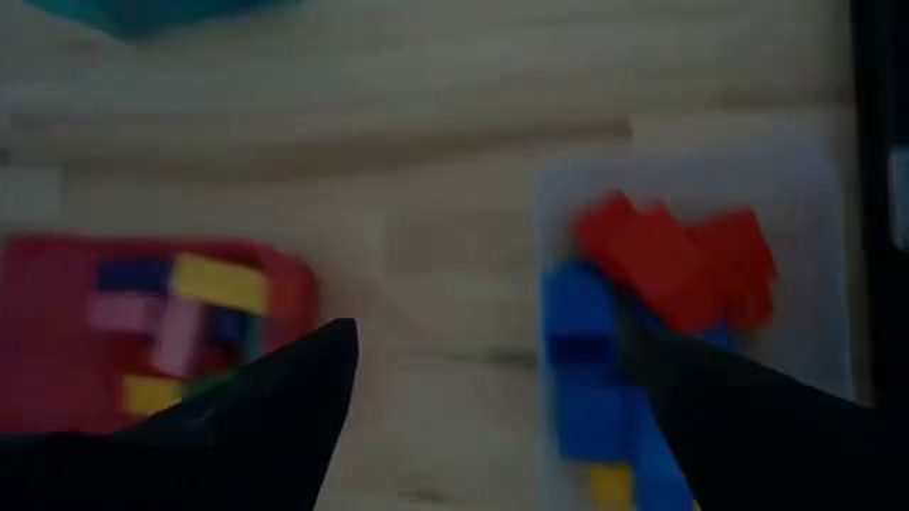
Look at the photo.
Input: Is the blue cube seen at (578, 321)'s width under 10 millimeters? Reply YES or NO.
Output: NO
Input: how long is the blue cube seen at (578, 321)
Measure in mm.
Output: 62 millimeters
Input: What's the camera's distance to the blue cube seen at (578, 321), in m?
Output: 0.219 meters
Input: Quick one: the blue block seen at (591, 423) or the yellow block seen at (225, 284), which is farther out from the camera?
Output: The yellow block
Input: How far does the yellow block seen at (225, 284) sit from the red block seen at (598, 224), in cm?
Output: 21.7 centimeters
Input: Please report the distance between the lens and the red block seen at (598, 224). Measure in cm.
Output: 24.0 centimeters
